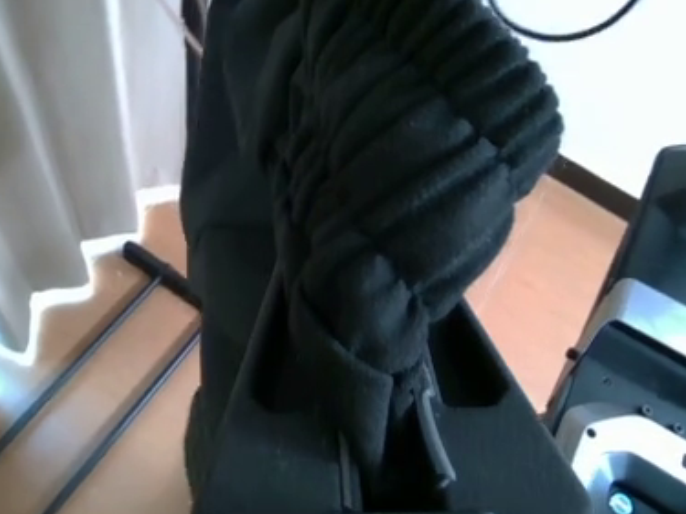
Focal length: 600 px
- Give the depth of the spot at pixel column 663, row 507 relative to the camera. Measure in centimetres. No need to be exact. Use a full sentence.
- From where the picture was taken, the spot at pixel column 663, row 507 is about 46 centimetres away.
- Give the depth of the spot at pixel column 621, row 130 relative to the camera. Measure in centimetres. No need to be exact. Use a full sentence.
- From where the picture was taken, the spot at pixel column 621, row 130 is about 168 centimetres away.
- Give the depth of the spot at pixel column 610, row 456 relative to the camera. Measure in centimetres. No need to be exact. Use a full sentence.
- From where the picture was taken, the spot at pixel column 610, row 456 is about 47 centimetres away.
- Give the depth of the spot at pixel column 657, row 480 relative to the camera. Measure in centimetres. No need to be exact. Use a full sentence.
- From where the picture was taken, the spot at pixel column 657, row 480 is about 46 centimetres away.
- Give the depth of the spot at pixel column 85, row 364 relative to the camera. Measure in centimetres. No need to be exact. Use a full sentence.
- From where the picture was taken, the spot at pixel column 85, row 364 is about 123 centimetres away.
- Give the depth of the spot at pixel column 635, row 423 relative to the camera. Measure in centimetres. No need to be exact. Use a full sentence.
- From where the picture was taken, the spot at pixel column 635, row 423 is about 48 centimetres away.
